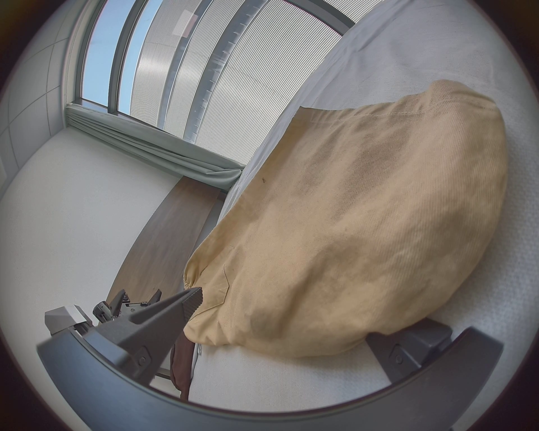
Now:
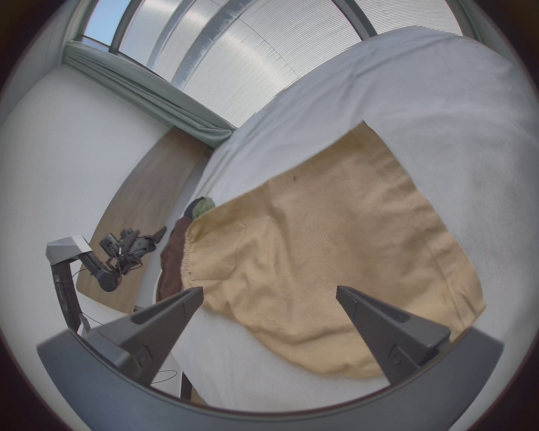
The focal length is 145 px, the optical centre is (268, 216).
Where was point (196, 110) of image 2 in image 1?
[200, 155]
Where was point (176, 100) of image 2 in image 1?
[179, 149]
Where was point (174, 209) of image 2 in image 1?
hidden
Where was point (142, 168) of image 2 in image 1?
[155, 223]
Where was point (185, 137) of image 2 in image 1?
[196, 185]
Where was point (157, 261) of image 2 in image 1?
hidden
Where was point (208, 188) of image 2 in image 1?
hidden
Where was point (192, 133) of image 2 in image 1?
[202, 180]
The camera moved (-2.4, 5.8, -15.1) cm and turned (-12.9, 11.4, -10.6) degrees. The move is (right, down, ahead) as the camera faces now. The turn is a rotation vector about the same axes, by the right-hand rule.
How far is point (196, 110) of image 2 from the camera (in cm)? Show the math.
Match in image 1: (200, 155)
Lens distortion: too large to triangulate
Depth by eye ≈ 96.2 cm
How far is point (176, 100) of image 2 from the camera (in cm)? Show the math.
Match in image 1: (179, 149)
Lens distortion: too large to triangulate
Depth by eye ≈ 84.9 cm
